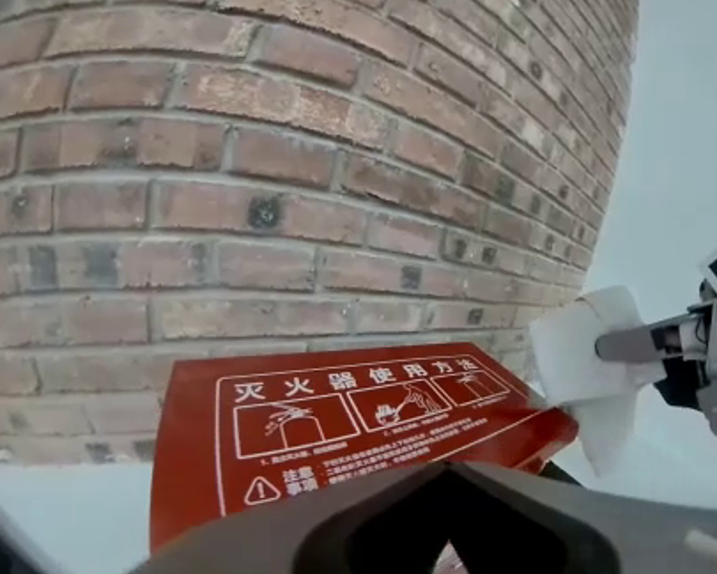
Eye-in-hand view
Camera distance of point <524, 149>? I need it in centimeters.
39.6 centimeters.
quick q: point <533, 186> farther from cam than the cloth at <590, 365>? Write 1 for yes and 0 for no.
1
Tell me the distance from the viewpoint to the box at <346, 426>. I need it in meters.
0.183 meters.
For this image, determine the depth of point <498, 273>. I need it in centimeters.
45.5 centimeters.
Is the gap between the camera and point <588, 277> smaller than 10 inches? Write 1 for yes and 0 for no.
0
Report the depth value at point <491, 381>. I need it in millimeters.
261 millimeters.
